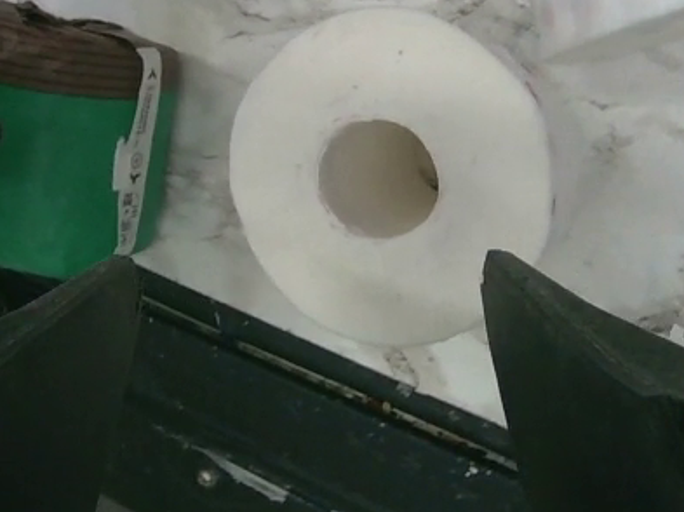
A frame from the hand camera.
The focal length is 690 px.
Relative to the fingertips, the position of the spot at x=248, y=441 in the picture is lower.
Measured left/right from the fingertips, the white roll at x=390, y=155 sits 1.0 inches to the right.
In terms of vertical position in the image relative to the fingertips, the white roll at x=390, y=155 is further up.
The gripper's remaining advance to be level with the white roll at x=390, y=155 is 3.1 inches.
